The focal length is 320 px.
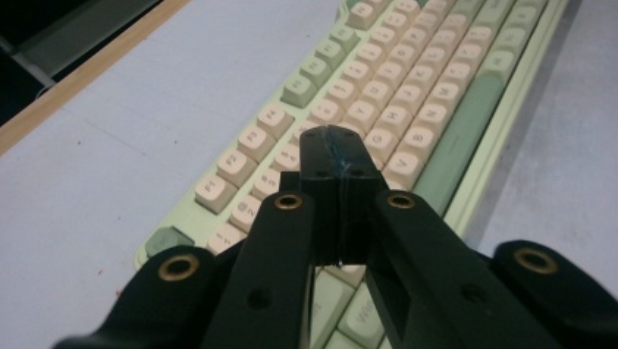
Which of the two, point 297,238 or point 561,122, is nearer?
point 297,238

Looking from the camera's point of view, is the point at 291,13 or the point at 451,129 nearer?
the point at 451,129

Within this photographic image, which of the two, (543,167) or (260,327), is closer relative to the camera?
(260,327)

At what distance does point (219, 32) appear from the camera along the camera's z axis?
343mm

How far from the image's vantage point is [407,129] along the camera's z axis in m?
0.183

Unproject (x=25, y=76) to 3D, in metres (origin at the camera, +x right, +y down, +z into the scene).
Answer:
(-1.143, -0.394, 1.282)

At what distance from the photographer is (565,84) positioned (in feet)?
0.670

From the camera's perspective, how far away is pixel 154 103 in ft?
0.978

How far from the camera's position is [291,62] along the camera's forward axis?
0.285m

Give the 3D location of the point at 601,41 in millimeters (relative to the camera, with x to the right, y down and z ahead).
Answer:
(200, -91, 217)

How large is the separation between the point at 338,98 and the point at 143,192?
16.0 cm

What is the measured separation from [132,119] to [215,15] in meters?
0.162

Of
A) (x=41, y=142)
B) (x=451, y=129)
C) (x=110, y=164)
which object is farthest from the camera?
(x=41, y=142)

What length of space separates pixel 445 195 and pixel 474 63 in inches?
3.79

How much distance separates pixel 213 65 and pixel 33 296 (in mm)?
231

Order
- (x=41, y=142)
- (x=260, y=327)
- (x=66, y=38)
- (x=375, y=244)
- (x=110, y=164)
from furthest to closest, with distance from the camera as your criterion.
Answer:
1. (x=66, y=38)
2. (x=41, y=142)
3. (x=110, y=164)
4. (x=375, y=244)
5. (x=260, y=327)

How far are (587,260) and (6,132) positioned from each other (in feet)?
1.696

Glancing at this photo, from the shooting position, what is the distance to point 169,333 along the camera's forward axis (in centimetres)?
4.8

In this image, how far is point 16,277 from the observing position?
0.720 ft

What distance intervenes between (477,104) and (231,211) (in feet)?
0.489

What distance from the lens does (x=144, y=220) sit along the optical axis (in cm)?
22.2

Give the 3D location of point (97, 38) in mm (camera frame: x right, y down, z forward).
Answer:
(-971, -624, 1457)

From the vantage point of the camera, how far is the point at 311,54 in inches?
8.87
